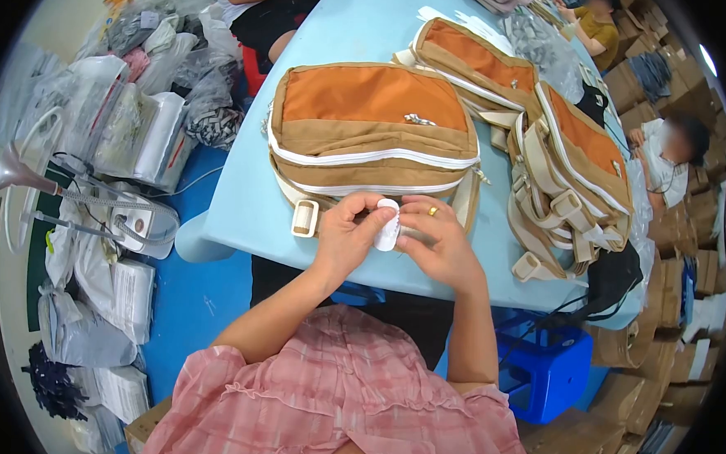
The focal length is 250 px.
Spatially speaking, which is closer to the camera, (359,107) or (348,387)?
(348,387)

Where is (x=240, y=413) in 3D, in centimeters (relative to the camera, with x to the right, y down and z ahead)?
(-10.8, 16.8, 16.0)

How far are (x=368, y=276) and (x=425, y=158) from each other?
172 millimetres

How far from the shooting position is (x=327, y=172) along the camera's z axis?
0.302 m

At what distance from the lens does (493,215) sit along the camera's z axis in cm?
37.2

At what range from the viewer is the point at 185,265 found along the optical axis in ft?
3.081

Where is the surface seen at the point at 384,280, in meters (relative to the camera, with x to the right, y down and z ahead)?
(0.029, 0.071, 0.332)

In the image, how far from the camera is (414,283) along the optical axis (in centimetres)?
33.4

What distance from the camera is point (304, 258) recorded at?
1.046 ft

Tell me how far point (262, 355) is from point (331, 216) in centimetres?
19.1

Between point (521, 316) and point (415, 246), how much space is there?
1.077 meters

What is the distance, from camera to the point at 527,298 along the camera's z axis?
0.352 meters

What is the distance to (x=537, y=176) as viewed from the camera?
0.272 m

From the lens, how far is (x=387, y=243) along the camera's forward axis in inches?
11.79

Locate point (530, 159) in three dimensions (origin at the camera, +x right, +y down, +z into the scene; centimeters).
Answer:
(22.7, -9.0, 27.8)

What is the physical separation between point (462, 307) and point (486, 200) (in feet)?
0.626

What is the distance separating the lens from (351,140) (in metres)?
0.289

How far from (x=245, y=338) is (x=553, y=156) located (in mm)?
462

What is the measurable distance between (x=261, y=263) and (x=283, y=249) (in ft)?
1.017
